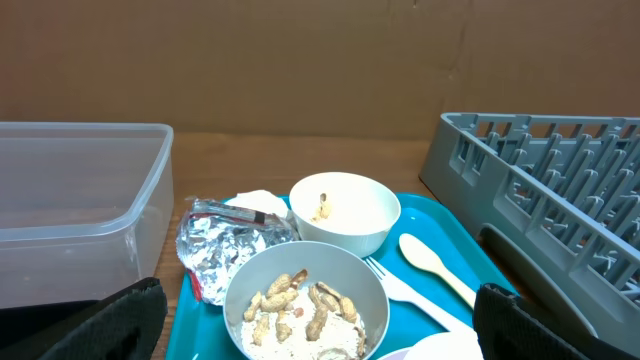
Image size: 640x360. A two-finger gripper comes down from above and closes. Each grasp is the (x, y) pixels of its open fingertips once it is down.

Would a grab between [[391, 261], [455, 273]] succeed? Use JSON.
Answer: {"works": false, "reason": "blocked"}

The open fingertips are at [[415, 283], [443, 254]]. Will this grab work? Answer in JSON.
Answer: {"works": true}

